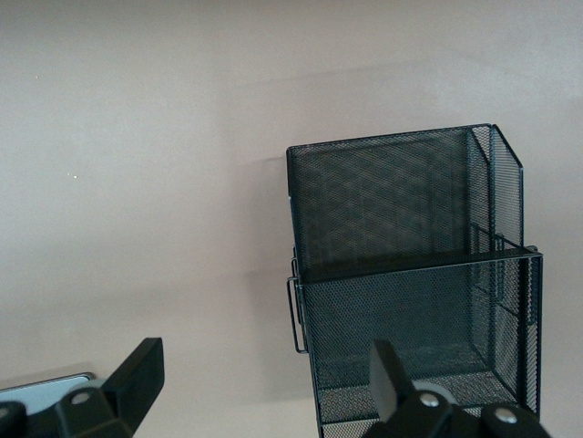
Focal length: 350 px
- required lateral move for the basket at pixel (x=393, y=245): Right.
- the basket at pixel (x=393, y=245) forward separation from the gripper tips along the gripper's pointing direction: 334mm.
